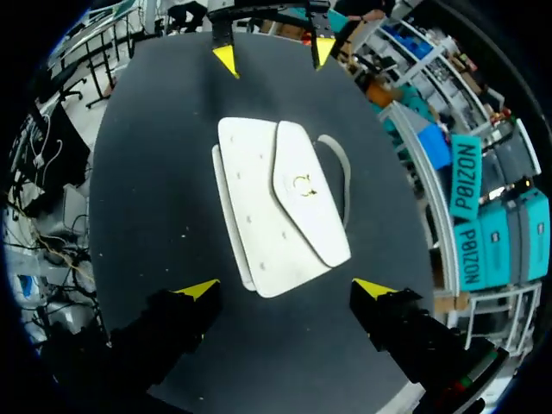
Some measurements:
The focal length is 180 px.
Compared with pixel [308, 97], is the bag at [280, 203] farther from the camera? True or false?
False.
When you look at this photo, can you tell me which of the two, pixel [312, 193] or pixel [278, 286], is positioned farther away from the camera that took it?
Pixel [312, 193].
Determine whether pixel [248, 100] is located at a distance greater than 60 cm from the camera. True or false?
False.
